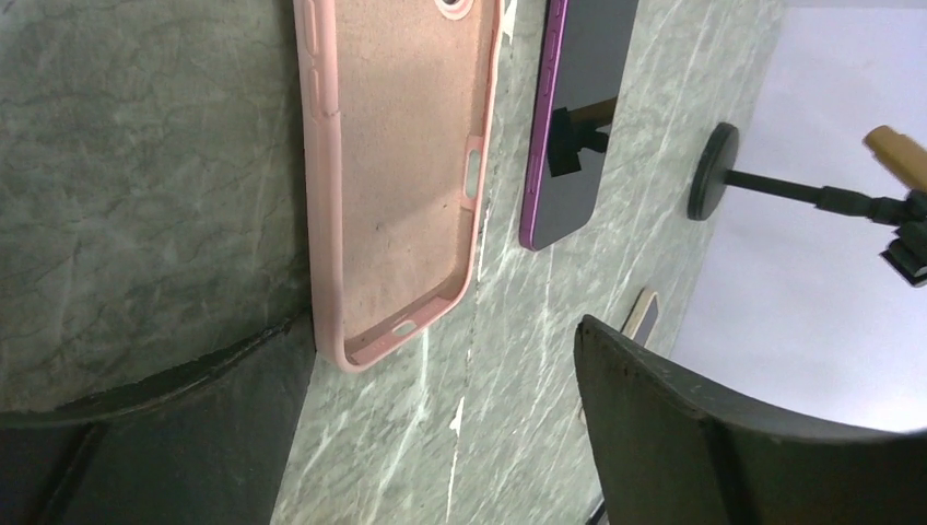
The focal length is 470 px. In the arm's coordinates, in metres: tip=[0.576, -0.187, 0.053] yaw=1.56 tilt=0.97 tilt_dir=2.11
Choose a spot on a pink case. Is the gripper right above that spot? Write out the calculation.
Pink case: pixel (397, 60)
Going straight down, the gripper lands at: (374, 289)
Offset right in the image ≈ 0.012 m
Offset up in the image ≈ 0.075 m
Image right, in the arm's axes = (cos(yaw), sin(yaw)) = (cos(1.56), sin(1.56)) = (0.011, 1.000)
Image up, in the arm's axes = (-sin(yaw), cos(yaw)) = (-1.000, 0.011)
Move = offset right × image right + offset up × image up = 0.012 × (0.011, 1.000) + 0.075 × (-1.000, 0.011) = (-0.075, 0.013) m
Goal = tip + move = (0.576, -0.187) + (-0.075, 0.013) = (0.501, -0.174) m
Distance to move = √((-0.075)² + 0.013²) = 0.076 m
Lined up (within 0.02 m)? 0.076 ≥ 0.02, so no
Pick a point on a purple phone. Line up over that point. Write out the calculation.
Purple phone: pixel (587, 30)
Going straight down, the gripper lands at: (374, 289)
Offset right in the image ≈ 0.127 m
Offset up in the image ≈ 0.085 m
Image right, in the arm's axes = (cos(yaw), sin(yaw)) = (cos(1.56), sin(1.56)) = (0.011, 1.000)
Image up, in the arm's axes = (-sin(yaw), cos(yaw)) = (-1.000, 0.011)
Move = offset right × image right + offset up × image up = 0.127 × (0.011, 1.000) + 0.085 × (-1.000, 0.011) = (-0.084, 0.128) m
Goal = tip + move = (0.576, -0.187) + (-0.084, 0.128) = (0.492, -0.059) m
Distance to move = √((-0.084)² + 0.128²) = 0.153 m
Lined up before moving (within 0.02 m)? 0.153 ≥ 0.02, so no
